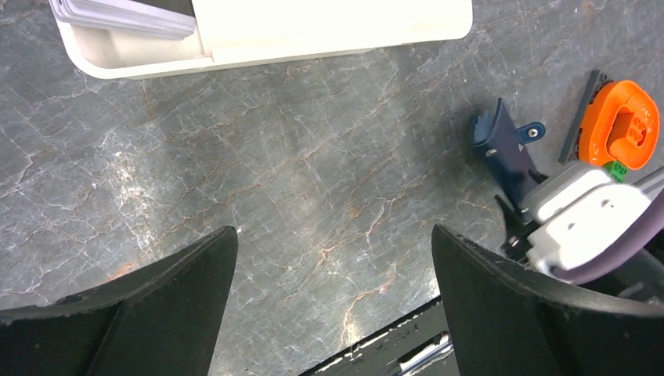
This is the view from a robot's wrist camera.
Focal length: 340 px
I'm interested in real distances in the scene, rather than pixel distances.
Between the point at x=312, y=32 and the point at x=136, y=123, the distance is 15.4 cm.
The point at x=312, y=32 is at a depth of 28.0 cm.
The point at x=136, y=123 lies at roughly 24.0 cm from the camera.
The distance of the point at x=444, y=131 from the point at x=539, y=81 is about 15.1 cm.
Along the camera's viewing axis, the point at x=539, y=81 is 39.7 cm out.
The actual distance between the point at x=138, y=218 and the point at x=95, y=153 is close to 5.4 cm.
